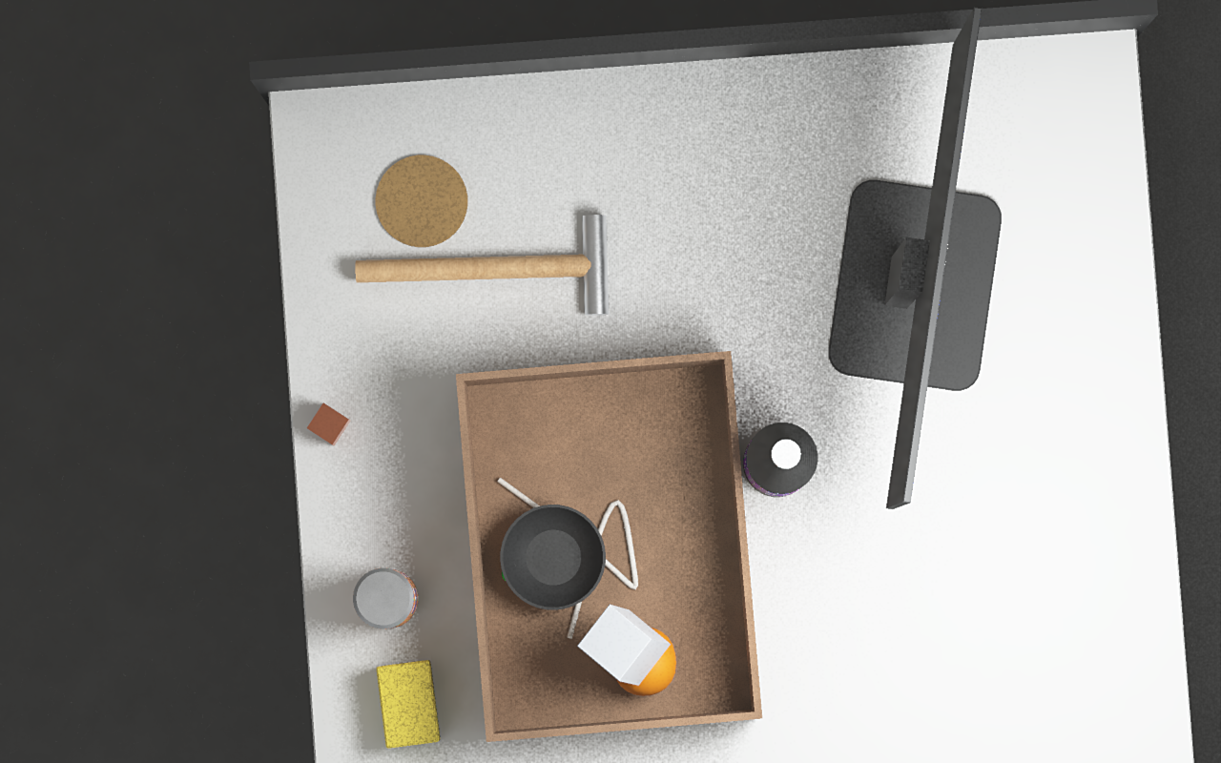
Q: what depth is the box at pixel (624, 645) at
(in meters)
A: 4.95 metres
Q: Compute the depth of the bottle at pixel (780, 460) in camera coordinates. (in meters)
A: 4.81 metres
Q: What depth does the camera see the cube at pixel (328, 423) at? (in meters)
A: 5.08 metres
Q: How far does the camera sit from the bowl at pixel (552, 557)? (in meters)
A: 5.10 metres
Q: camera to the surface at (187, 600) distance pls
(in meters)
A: 5.80 metres
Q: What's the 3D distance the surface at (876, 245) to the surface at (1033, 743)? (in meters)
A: 0.58 metres
